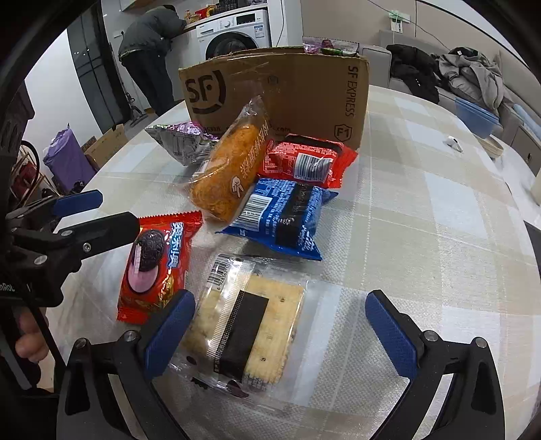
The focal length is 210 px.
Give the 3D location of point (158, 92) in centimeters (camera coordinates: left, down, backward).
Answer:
(121.2, -141.9, -143.9)

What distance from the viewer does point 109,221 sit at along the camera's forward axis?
0.229 ft

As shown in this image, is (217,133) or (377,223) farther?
(217,133)

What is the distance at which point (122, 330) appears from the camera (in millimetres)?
120

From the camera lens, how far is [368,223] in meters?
0.157

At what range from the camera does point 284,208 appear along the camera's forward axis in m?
0.137

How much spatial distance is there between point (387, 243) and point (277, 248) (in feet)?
0.283

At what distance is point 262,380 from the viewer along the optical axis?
8.8cm

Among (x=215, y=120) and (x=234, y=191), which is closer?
(x=234, y=191)

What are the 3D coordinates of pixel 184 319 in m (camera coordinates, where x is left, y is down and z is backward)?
(0.049, 0.043, -0.092)

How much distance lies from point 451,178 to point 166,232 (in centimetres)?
29.8

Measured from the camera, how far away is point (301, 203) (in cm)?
13.9

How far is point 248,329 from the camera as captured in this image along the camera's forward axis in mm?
104

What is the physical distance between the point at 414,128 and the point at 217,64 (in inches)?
11.88

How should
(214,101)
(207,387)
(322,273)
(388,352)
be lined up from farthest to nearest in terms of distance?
(214,101) → (322,273) → (207,387) → (388,352)

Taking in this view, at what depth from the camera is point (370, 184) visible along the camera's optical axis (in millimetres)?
182

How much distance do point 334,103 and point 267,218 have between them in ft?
0.443

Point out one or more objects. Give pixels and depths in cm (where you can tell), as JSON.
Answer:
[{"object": "clear-wrapped cracker pack", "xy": [244, 327]}, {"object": "red biscuit pack", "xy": [306, 164], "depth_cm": 16.7}, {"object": "blue biscuit pack", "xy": [284, 217], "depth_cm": 13.2}]
